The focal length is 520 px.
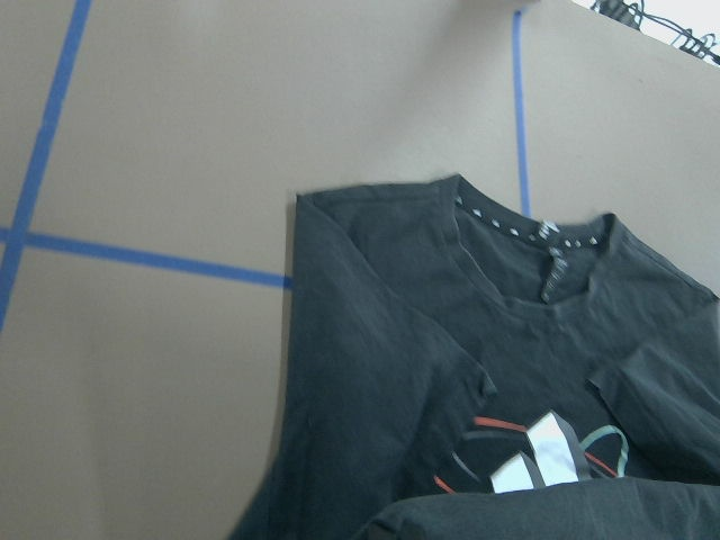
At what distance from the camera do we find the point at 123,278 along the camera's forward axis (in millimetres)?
350

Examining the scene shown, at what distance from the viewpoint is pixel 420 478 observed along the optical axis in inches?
14.98

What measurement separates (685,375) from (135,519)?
492mm

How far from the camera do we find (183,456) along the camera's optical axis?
0.34 m

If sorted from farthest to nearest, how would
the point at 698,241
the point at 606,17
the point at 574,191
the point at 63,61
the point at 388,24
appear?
1. the point at 606,17
2. the point at 698,241
3. the point at 574,191
4. the point at 388,24
5. the point at 63,61

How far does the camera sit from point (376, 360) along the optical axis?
38.8 cm

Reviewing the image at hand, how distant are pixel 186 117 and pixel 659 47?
60.3 cm

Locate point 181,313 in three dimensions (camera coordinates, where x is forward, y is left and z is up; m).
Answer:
(0.358, 0.122, -0.027)

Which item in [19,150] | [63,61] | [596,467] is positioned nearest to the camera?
[19,150]

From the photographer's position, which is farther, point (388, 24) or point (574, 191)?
point (574, 191)

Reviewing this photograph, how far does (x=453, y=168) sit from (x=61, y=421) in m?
0.37

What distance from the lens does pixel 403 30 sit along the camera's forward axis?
505 mm

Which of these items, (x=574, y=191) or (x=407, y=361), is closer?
(x=407, y=361)

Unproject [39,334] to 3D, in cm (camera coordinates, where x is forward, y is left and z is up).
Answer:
(32.3, 19.8, -3.8)

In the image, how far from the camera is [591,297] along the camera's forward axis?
0.50m

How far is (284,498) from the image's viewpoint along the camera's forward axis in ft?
1.13

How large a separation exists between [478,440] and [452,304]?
108 millimetres

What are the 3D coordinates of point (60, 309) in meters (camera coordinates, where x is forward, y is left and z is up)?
(0.331, 0.190, -0.023)

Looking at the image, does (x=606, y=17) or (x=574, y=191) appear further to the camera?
(x=606, y=17)

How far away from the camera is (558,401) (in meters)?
0.45

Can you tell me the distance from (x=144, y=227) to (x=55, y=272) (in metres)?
0.06

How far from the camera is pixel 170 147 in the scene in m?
0.39

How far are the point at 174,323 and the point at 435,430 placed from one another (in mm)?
206
